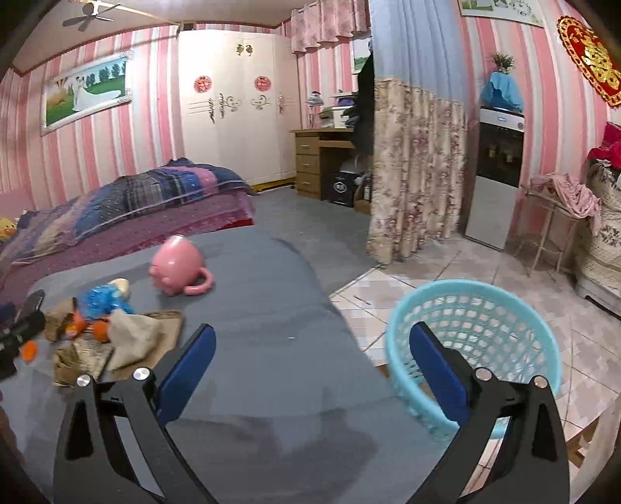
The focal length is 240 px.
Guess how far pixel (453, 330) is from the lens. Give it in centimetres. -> 34.1 cm
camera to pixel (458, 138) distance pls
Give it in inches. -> 44.6 in
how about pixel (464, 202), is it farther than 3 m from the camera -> no
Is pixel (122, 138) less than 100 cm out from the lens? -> no
